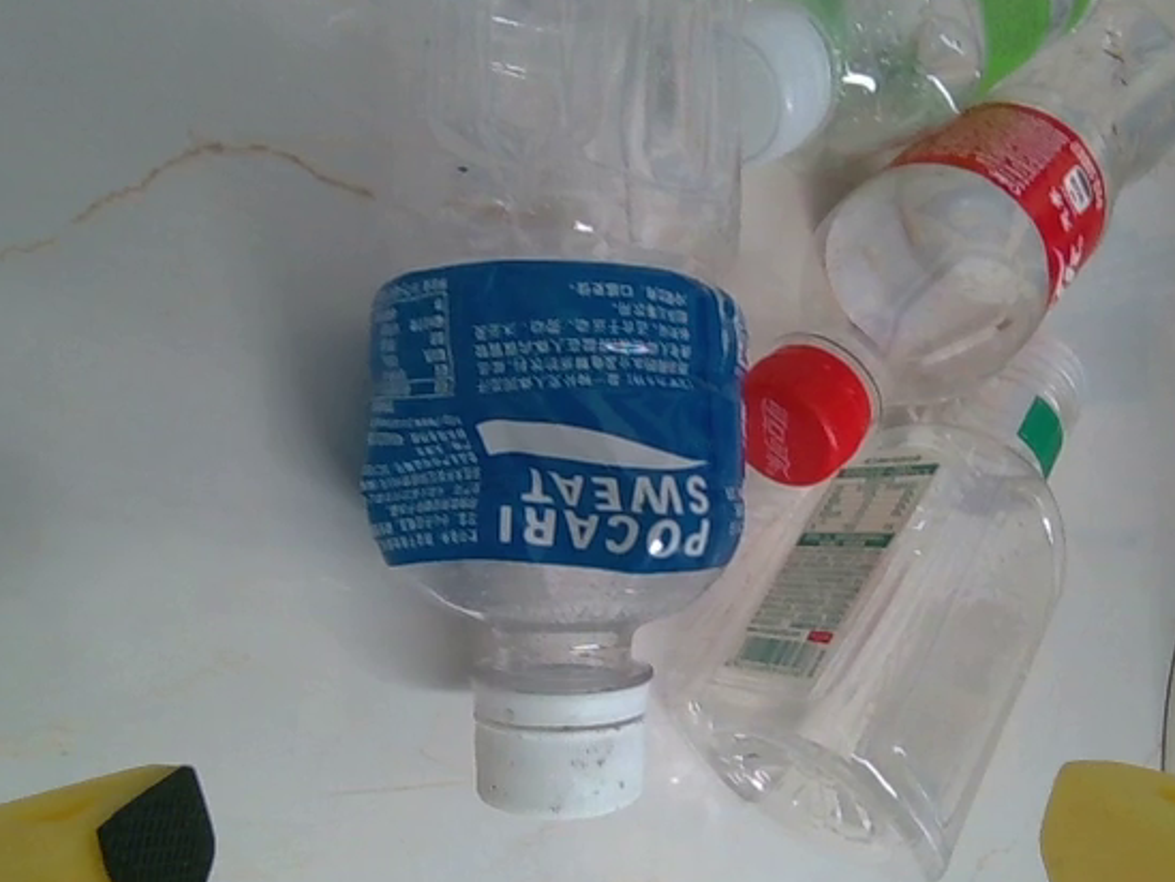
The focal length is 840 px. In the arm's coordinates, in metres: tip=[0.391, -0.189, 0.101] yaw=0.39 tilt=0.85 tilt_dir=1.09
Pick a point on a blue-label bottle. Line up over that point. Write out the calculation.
Blue-label bottle: pixel (555, 442)
Where the gripper would land: (336, 707)
Error right in the image: about 0.012 m
Error up in the image: about 0.044 m
Image right, in the arm's axes = (cos(yaw), sin(yaw)) = (cos(0.39), sin(0.39)) = (0.925, 0.380)
Image up, in the arm's axes = (-sin(yaw), cos(yaw)) = (-0.380, 0.925)
Move = error right * image right + error up * image up = 0.012 * (0.925, 0.380) + 0.044 * (-0.380, 0.925) = (-0.006, 0.045) m
Goal = tip + move = (0.391, -0.189) + (-0.006, 0.045) = (0.385, -0.144) m
Length of the move = sqrt((-0.006)^2 + 0.045^2) = 0.045 m
Lined up before moving (within 0.02 m)? 0.045 >= 0.02, so no
